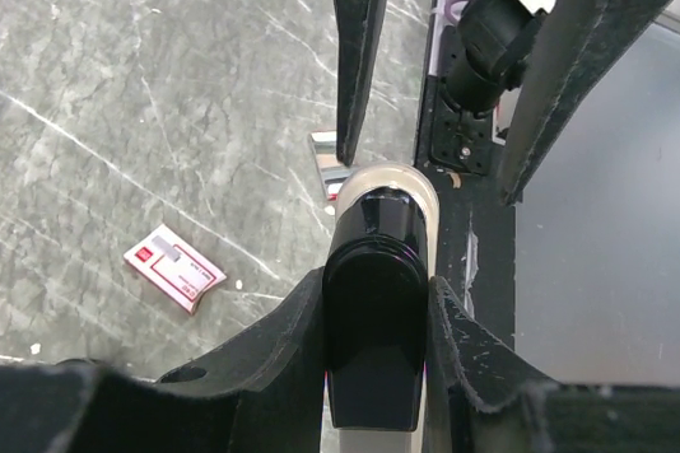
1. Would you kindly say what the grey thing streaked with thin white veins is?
A marbled surface
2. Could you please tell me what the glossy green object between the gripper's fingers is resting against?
The glossy object between the fingers is actually black, not green.
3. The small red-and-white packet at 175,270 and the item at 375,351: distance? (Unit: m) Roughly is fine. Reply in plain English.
The small red-and-white packet at 175,270 and the item at 375,351 sit about 0.34 m from each other.
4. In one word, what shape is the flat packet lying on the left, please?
Rectangular
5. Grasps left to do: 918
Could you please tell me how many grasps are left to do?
There are 918 grasps left to do.
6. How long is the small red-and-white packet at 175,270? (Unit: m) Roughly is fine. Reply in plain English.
The estimated length of the small red-and-white packet at 175,270 is 0.06 m.
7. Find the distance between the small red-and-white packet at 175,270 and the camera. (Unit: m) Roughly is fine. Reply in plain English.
The photo places the small red-and-white packet at 175,270 at a depth of 0.38 m.
